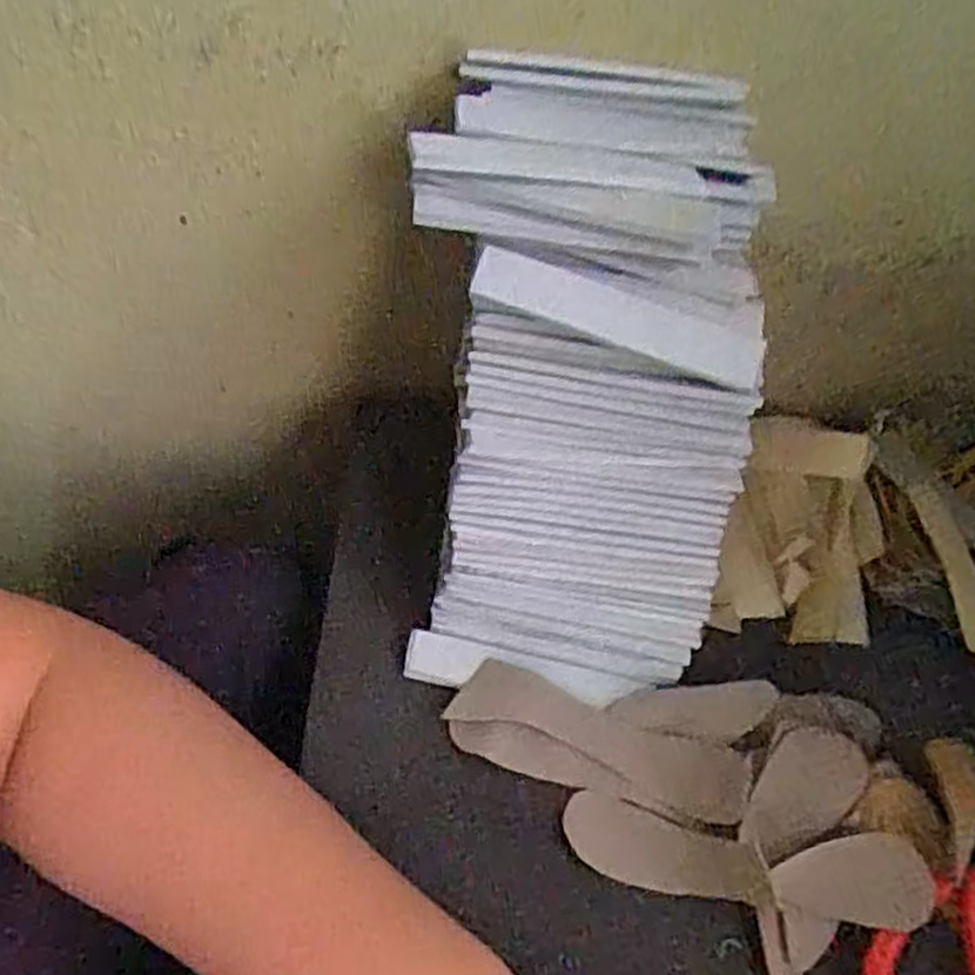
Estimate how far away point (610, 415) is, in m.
0.307
